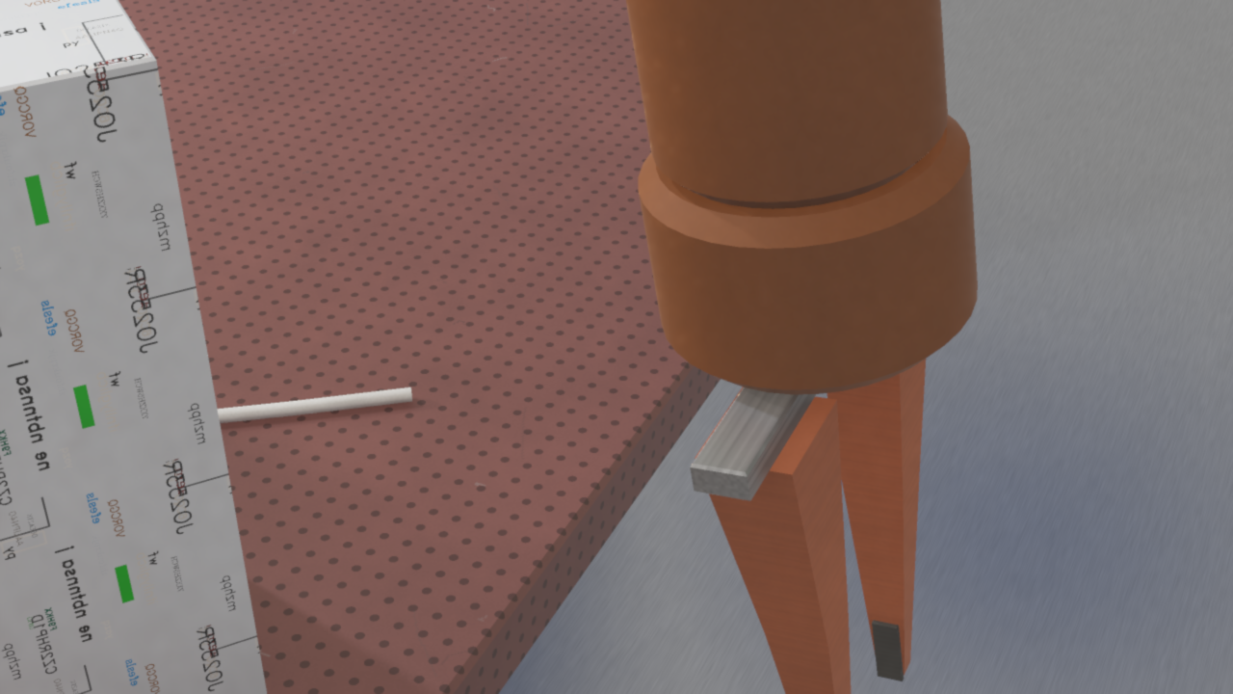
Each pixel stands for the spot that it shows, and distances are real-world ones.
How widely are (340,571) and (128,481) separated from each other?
0.118 metres

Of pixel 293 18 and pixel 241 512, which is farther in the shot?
pixel 293 18

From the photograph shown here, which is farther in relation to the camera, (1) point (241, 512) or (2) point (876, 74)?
(1) point (241, 512)

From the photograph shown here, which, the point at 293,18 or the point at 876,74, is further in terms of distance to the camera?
the point at 293,18

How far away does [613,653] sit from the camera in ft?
5.249

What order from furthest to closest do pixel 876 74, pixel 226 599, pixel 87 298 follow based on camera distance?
pixel 226 599, pixel 87 298, pixel 876 74

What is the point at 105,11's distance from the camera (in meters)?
0.416

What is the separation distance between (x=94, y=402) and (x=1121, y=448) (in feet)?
5.097

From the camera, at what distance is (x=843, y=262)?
0.927 ft

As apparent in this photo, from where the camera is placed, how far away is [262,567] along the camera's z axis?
21.92 inches

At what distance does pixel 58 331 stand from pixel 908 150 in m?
0.227

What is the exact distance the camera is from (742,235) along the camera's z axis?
284mm

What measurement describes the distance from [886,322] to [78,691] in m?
0.283

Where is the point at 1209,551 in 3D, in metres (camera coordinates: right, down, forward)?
(0.573, 0.198, 1.704)

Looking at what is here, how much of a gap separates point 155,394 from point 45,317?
36 millimetres

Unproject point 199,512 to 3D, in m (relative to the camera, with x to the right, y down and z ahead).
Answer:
(-0.110, 0.043, 0.464)

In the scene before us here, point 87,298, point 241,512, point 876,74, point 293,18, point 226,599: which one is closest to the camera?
point 876,74

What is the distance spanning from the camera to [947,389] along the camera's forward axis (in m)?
1.928

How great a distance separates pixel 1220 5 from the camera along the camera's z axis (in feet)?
9.058

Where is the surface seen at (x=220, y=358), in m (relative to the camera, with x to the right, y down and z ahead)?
(-0.147, 0.004, 0.653)

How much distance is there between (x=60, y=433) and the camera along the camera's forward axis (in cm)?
43.3

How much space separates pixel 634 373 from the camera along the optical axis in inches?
25.24

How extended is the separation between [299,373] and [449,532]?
10.9cm
